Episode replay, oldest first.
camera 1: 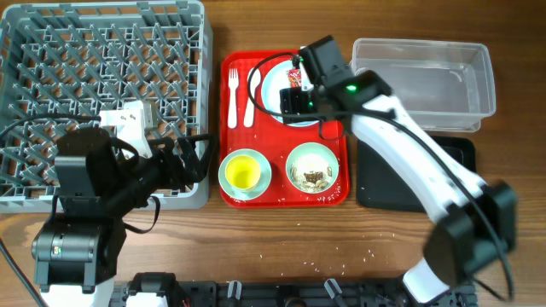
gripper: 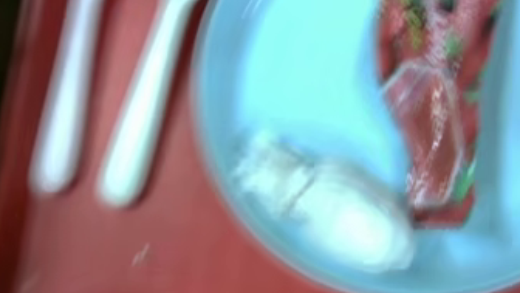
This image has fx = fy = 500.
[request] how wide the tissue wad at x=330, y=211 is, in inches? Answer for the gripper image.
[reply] 1.6 in.
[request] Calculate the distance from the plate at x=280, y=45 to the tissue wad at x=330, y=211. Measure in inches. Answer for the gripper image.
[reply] 3.2 in.
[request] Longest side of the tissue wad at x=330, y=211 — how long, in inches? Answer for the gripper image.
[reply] 3.5 in.
